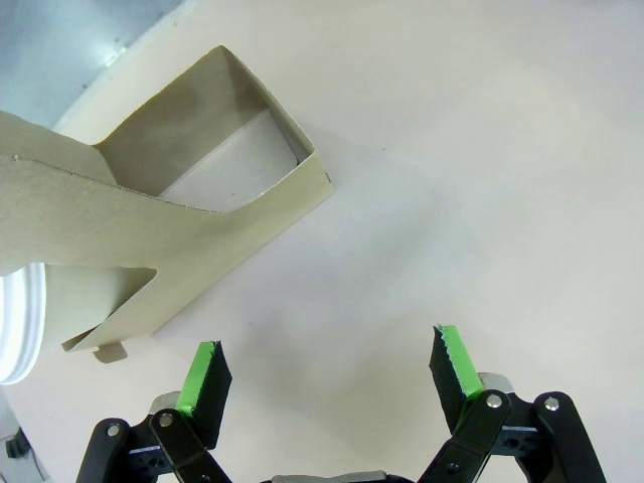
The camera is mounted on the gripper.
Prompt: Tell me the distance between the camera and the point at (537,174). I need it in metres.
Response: 0.225m

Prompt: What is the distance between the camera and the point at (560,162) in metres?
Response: 0.222m

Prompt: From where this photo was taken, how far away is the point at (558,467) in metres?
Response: 0.067m

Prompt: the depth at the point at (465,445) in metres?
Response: 0.077m

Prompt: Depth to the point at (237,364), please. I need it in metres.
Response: 0.247m

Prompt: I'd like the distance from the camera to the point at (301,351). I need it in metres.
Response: 0.241m

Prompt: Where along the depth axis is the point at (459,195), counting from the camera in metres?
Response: 0.233m

